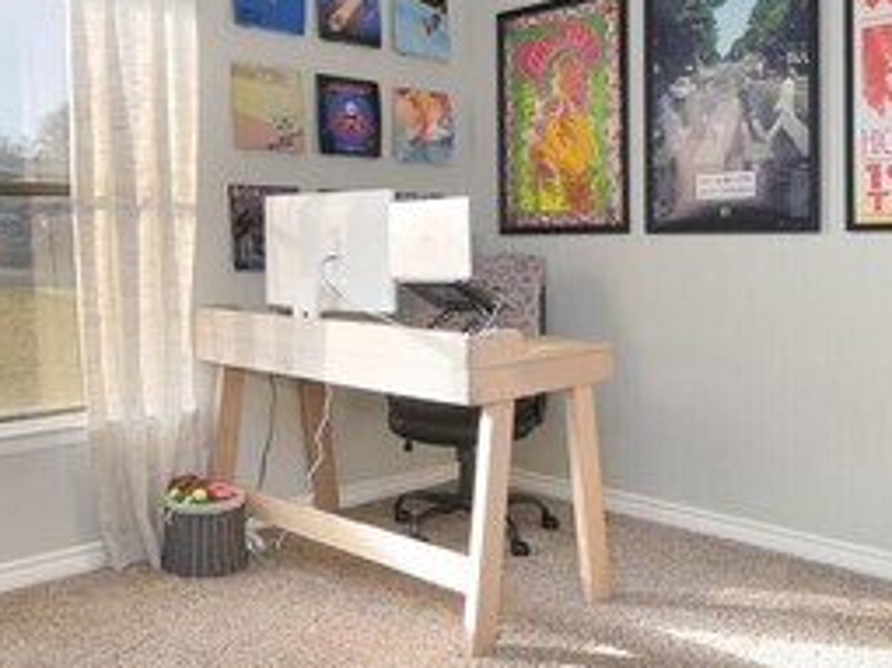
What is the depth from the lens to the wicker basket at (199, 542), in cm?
318.9
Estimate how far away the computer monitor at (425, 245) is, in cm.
278.1
